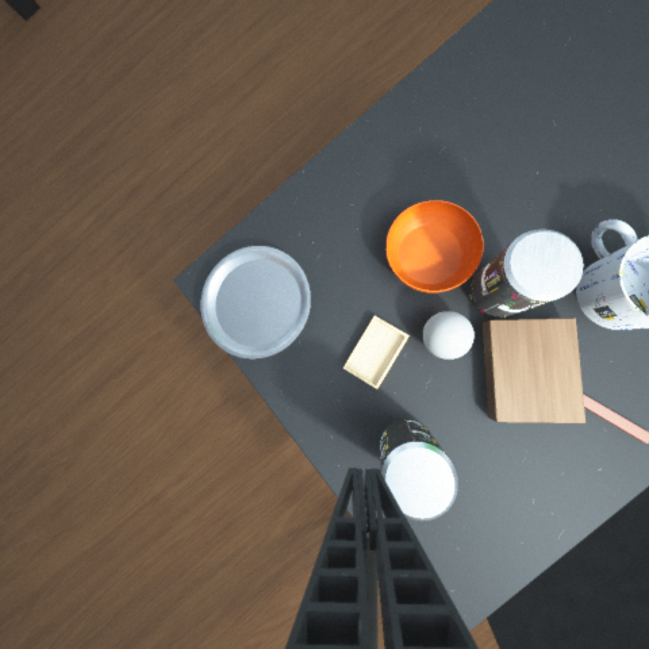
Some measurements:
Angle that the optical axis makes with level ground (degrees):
78
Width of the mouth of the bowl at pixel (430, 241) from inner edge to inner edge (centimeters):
11.1
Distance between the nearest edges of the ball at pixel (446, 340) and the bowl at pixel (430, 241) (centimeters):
2.4
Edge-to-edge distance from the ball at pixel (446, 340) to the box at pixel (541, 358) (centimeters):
2.0
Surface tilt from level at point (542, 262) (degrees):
0
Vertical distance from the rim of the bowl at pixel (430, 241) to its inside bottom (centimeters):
3.2
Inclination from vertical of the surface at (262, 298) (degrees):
90
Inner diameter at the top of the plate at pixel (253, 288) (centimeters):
14.7
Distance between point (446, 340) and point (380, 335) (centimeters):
8.9
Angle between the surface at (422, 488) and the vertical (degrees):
90
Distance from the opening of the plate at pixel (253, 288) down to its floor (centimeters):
1.1
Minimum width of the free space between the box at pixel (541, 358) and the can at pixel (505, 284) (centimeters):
0.5
